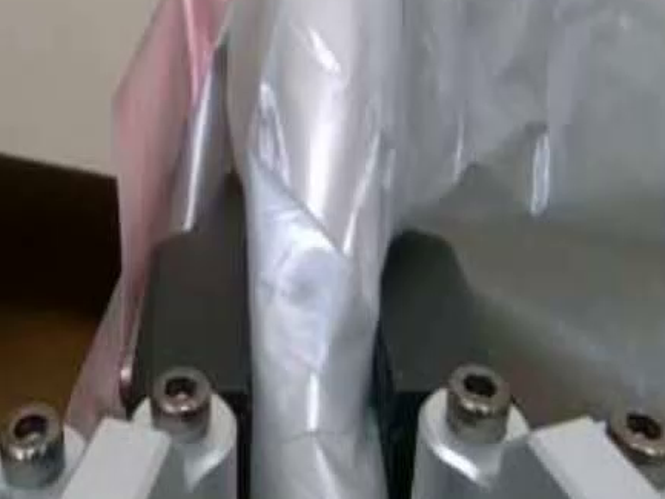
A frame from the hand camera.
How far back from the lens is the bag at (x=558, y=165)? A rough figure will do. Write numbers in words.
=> Sixteen centimetres.
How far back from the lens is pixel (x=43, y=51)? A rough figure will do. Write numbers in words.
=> Thirty-two centimetres.
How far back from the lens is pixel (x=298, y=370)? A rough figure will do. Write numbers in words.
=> Ten centimetres.
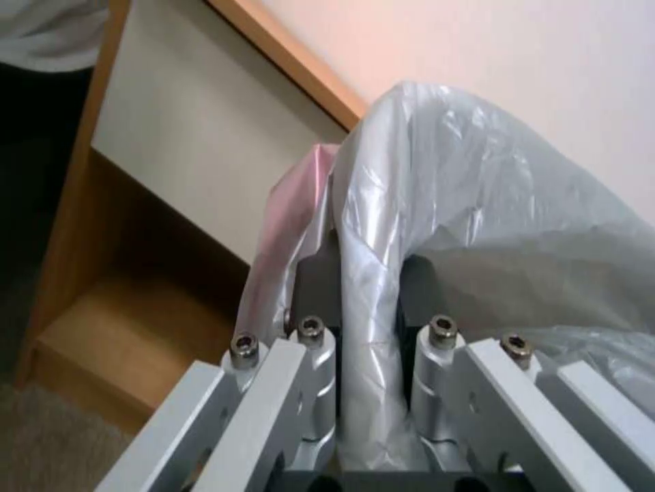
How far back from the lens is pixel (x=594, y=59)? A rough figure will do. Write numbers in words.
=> Sixty-one centimetres.
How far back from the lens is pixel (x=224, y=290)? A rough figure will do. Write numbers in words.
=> Sixty-five centimetres.
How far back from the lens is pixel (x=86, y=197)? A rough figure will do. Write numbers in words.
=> Thirty-seven centimetres.
